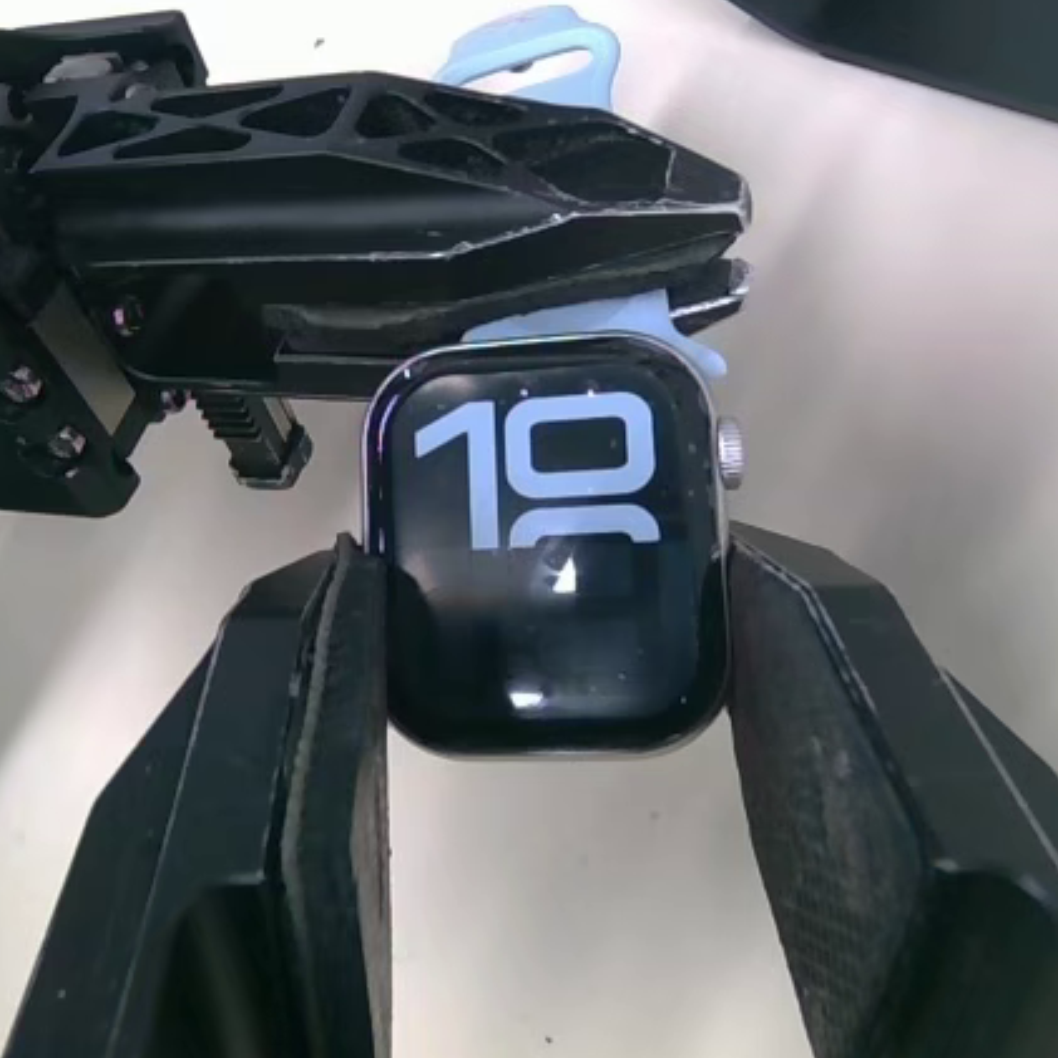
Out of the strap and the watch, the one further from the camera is the strap.
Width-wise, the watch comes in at 3.1cm.
